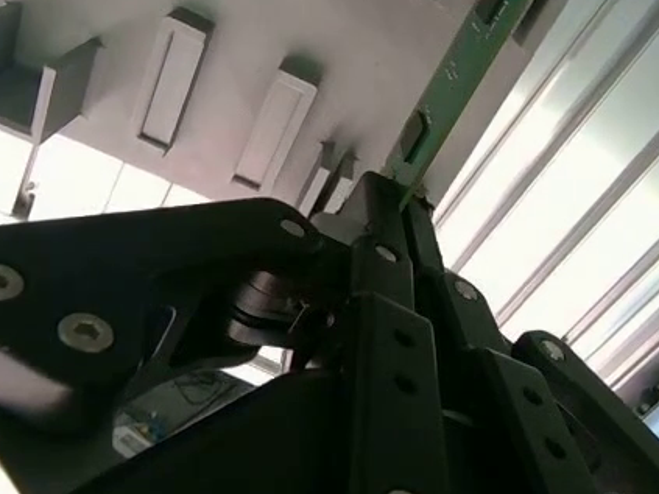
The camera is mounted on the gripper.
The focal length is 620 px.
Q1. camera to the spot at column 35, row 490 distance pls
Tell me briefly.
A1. 0.07 metres or so.

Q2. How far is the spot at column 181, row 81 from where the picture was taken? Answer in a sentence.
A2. Its depth is about 0.25 metres.

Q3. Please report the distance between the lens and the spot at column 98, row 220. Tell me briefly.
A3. Around 0.09 metres.

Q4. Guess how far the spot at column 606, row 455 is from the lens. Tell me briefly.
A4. 0.10 metres or so.

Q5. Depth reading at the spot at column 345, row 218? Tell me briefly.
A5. 0.15 metres from the camera.

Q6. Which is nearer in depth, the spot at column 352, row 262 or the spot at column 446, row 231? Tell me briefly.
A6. The spot at column 352, row 262, it seems.

